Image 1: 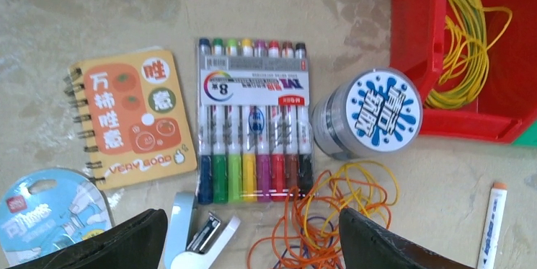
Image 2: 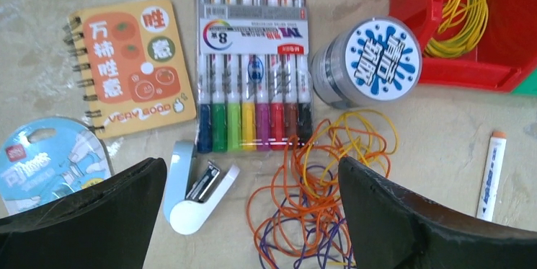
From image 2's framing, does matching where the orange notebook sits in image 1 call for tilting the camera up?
yes

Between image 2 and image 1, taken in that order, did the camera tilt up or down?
up

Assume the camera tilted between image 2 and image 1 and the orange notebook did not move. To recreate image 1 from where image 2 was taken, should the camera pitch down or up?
up

